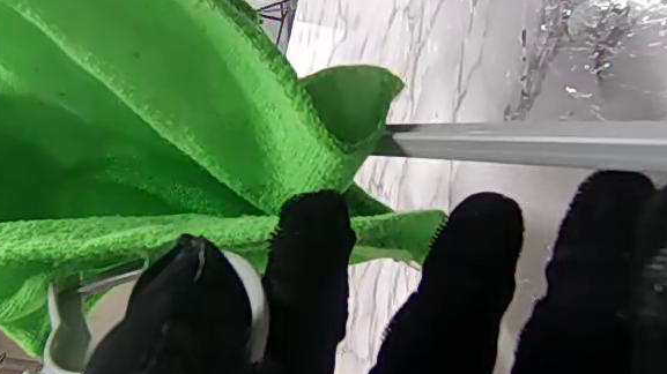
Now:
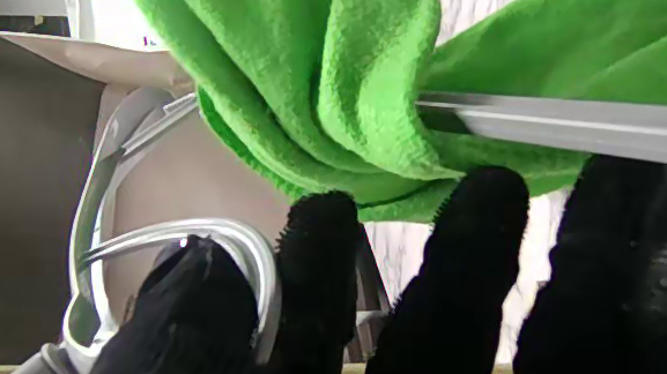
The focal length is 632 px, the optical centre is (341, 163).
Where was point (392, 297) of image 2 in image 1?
out of view
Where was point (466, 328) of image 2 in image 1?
on the gripper
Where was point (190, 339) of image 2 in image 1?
on the gripper
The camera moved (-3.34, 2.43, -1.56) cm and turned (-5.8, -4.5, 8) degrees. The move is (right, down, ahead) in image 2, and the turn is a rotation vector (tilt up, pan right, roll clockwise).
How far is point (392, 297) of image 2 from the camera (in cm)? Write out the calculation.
Same point in image 1: out of view, so can't triangulate
Estimated depth ≈ 65.6 cm
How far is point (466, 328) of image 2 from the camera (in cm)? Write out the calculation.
Same point in image 1: it moves with the camera, so can't triangulate
Estimated depth ≈ 11.9 cm
